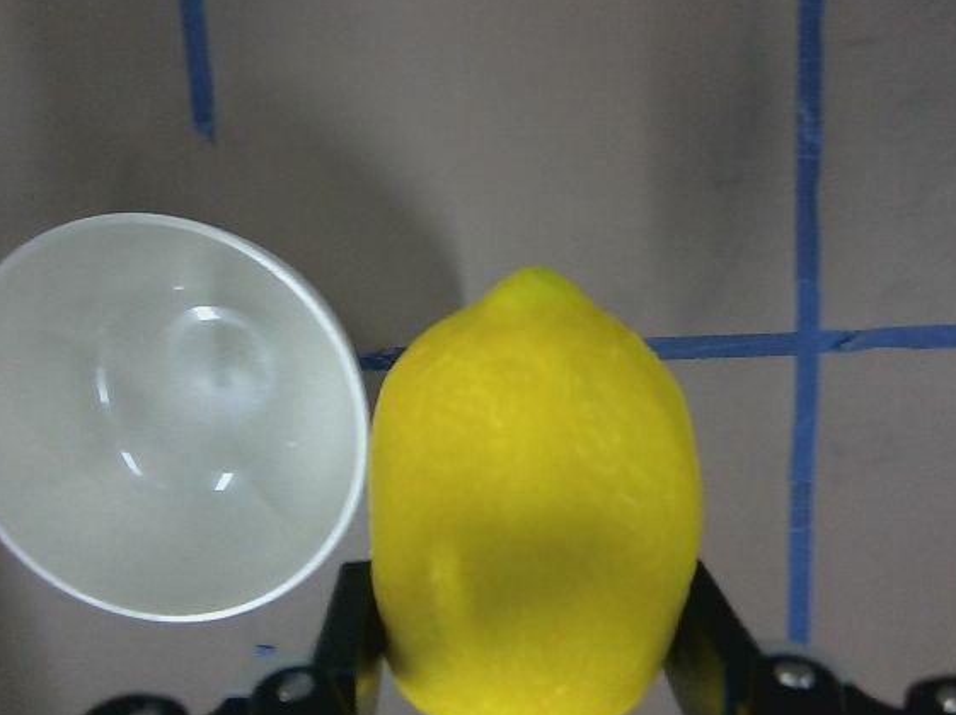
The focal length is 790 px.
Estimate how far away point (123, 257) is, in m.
0.309
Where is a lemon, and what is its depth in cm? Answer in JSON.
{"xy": [537, 503], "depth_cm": 12.9}
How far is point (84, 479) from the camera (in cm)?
32.5
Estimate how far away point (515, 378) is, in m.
0.134
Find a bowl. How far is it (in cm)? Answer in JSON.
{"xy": [159, 419], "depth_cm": 35.1}
